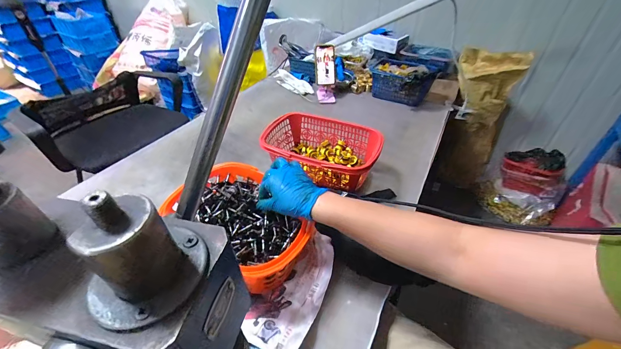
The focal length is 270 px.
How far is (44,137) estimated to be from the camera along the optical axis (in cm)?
94.6

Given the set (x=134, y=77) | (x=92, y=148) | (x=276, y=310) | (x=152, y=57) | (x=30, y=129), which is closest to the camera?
(x=276, y=310)

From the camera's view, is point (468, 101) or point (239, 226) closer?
point (239, 226)

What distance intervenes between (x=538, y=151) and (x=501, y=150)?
0.480 ft

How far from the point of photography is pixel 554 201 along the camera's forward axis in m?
1.20

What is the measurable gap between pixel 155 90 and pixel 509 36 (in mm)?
2095

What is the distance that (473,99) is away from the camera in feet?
3.91

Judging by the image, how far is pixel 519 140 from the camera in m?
1.34

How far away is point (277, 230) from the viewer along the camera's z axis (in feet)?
1.56

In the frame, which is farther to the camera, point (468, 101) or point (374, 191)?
point (468, 101)

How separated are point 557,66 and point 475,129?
366 millimetres

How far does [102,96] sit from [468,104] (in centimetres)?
166.7

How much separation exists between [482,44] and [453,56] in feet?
0.69

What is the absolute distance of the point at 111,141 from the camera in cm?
118.8

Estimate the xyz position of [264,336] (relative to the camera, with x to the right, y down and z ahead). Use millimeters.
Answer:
(-68, 243, 409)

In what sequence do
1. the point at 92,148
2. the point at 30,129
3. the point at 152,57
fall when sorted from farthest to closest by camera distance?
the point at 152,57
the point at 92,148
the point at 30,129

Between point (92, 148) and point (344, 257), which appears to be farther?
point (92, 148)

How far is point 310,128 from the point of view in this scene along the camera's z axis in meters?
0.77

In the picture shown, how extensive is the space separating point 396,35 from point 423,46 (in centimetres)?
14.0

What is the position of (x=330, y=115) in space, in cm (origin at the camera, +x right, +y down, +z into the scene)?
(7.8, -22.6, 104.2)

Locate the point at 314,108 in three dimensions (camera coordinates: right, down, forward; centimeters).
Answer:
(1.4, -25.3, 105.1)

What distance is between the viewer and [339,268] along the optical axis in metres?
0.50

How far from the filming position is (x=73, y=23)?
5.809 feet
